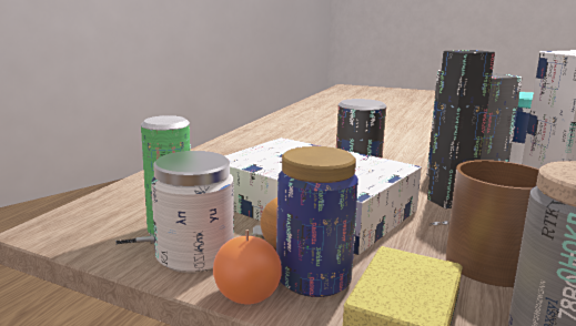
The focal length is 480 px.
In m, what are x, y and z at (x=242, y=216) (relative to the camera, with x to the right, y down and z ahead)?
(-0.058, 0.068, 0.610)

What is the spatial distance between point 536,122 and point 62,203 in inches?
97.33

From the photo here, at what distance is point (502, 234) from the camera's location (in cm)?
46.6

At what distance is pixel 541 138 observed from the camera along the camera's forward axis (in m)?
0.639

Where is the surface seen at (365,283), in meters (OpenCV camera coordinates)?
(0.064, 0.101, 0.420)

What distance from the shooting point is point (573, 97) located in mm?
588

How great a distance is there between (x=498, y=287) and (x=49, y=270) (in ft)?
1.467

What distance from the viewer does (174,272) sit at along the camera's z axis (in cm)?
47.6

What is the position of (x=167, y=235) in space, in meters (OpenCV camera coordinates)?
(-0.118, 0.070, 0.462)

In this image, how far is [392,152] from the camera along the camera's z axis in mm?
905

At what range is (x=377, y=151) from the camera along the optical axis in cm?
76.9

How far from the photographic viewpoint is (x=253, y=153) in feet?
2.180

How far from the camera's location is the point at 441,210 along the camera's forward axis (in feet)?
2.144

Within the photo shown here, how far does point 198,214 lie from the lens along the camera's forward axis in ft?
1.483

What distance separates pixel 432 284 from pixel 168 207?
242mm
